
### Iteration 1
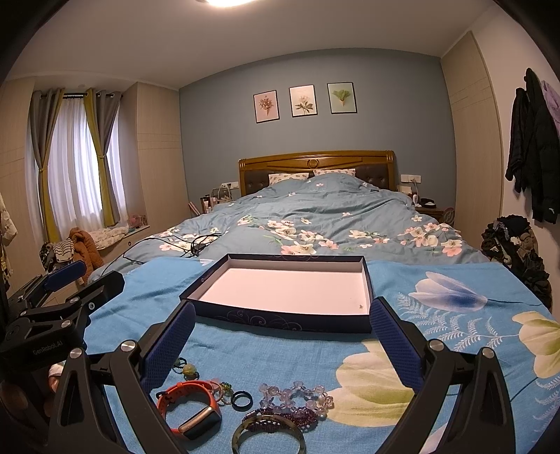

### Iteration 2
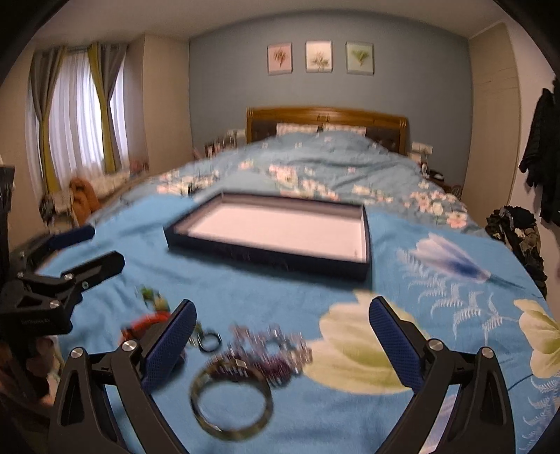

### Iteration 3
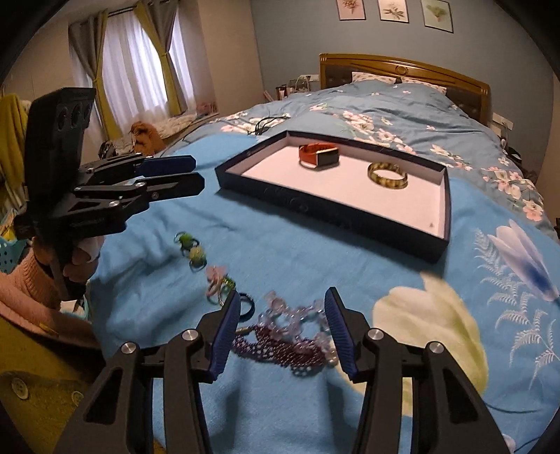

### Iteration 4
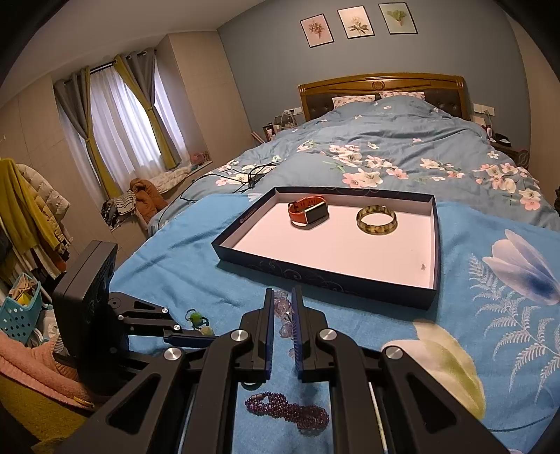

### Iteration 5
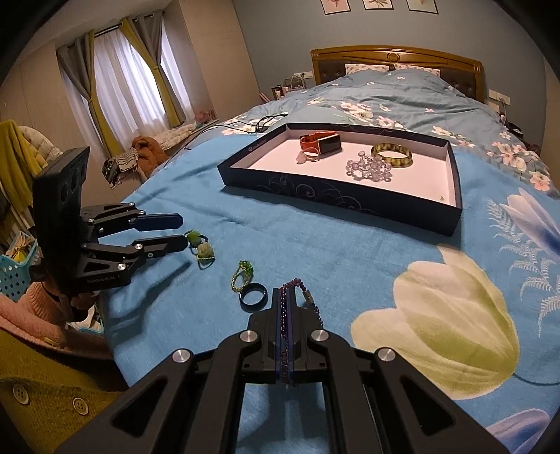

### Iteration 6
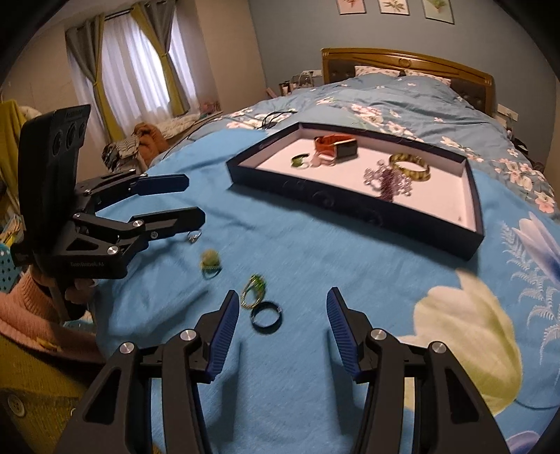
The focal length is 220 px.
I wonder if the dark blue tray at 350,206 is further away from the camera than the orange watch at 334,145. No.
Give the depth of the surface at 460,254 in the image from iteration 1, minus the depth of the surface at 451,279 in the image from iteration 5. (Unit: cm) 41.5
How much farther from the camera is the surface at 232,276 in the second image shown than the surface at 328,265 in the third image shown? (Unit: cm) 7.0
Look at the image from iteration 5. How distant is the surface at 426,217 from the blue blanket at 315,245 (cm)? 10.4
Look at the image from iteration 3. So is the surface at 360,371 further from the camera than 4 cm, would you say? Yes.
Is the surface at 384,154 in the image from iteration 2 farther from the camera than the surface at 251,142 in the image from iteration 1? No.
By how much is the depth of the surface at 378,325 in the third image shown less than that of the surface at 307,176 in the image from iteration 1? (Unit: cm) 209.0
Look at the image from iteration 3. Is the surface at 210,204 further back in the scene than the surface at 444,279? Yes.
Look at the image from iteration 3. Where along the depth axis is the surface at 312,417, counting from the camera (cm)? 10.1
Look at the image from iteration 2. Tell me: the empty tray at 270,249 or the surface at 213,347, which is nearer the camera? surface at 213,347
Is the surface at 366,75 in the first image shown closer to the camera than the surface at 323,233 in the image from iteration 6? No.
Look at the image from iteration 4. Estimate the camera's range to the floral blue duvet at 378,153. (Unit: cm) 79.0
